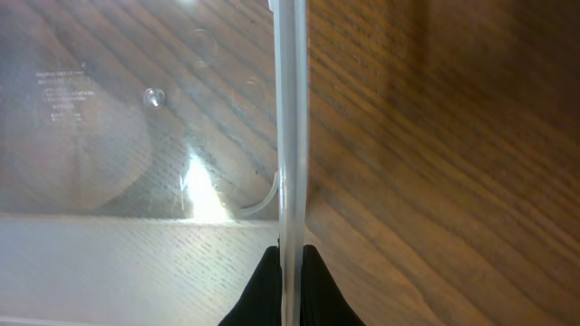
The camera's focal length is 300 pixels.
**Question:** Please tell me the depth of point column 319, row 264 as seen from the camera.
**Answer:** 8.0 cm

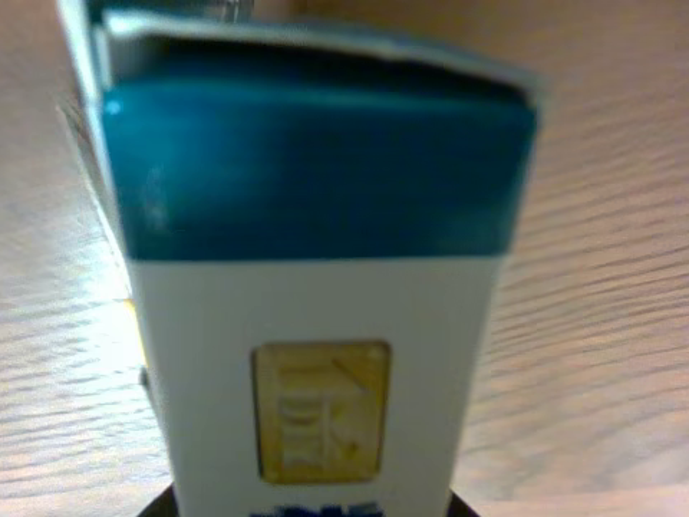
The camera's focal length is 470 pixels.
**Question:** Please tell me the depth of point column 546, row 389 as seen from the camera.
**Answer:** 15.7 cm

